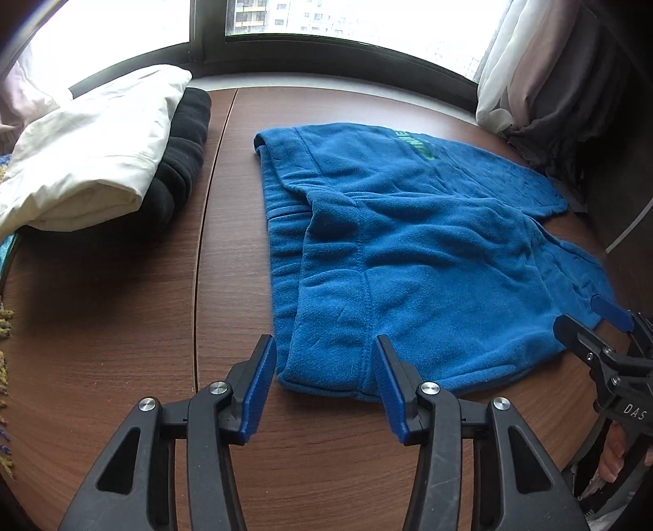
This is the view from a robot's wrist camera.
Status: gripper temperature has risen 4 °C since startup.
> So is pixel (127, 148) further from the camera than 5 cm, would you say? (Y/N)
Y
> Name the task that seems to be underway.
folding clothes
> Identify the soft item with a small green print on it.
a blue fleece garment
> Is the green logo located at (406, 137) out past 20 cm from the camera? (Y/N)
Y
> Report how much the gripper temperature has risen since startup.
The gripper temperature has risen 4 °C since startup.
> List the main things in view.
blue garment, white and black folded fabrics, wooden table, black grippers with blue tips, curtains, window
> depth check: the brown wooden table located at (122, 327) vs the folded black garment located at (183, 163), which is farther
The folded black garment
